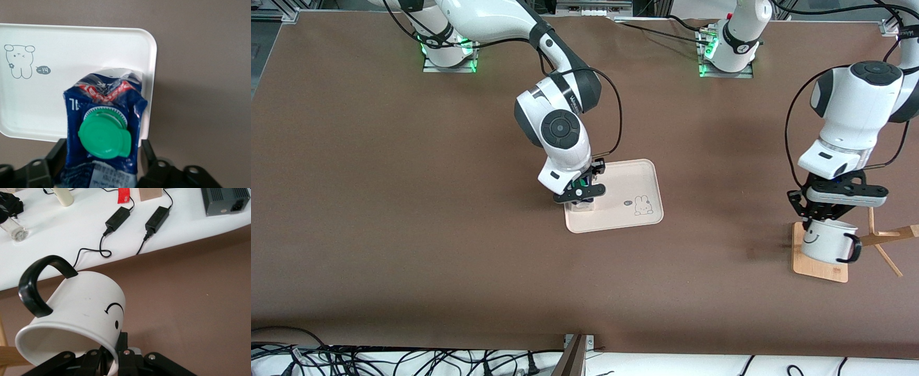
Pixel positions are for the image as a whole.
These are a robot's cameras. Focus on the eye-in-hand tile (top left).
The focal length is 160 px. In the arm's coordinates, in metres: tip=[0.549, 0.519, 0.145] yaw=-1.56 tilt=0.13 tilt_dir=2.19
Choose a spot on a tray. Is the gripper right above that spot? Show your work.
Tray: pixel (43, 101)
Where the gripper would land: (105, 146)
Offset right in the picture: about -0.148 m
Offset up in the picture: about 0.003 m
Picture right, in the arm's axes = (cos(yaw), sin(yaw)) = (cos(-1.56), sin(-1.56)) = (0.011, -1.000)
Picture up, in the arm's axes = (-sin(yaw), cos(yaw)) = (1.000, 0.011)
Move = offset right * picture right + offset up * picture up = -0.148 * (0.011, -1.000) + 0.003 * (1.000, 0.011) = (0.001, 0.148) m
Goal = tip + move = (0.549, 0.519) + (0.001, 0.148) = (0.550, 0.667) m
Length of the move = sqrt(0.001^2 + 0.148^2) = 0.148 m
Lined up (within 0.02 m)? 0.148 >= 0.02, so no
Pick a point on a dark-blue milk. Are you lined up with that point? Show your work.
Dark-blue milk: pixel (102, 124)
Where the gripper would land: (105, 146)
Offset right in the picture: about 0.005 m
Offset up in the picture: about 0.043 m
Picture right, in the arm's axes = (cos(yaw), sin(yaw)) = (cos(-1.56), sin(-1.56)) = (0.011, -1.000)
Picture up, in the arm's axes = (-sin(yaw), cos(yaw)) = (1.000, 0.011)
Move = offset right * picture right + offset up * picture up = 0.005 * (0.011, -1.000) + 0.043 * (1.000, 0.011) = (0.043, -0.005) m
Goal = tip + move = (0.549, 0.519) + (0.043, -0.005) = (0.592, 0.514) m
Length of the move = sqrt(0.043^2 + (-0.005)^2) = 0.043 m
Lined up (within 0.02 m)? 0.043 >= 0.02, so no
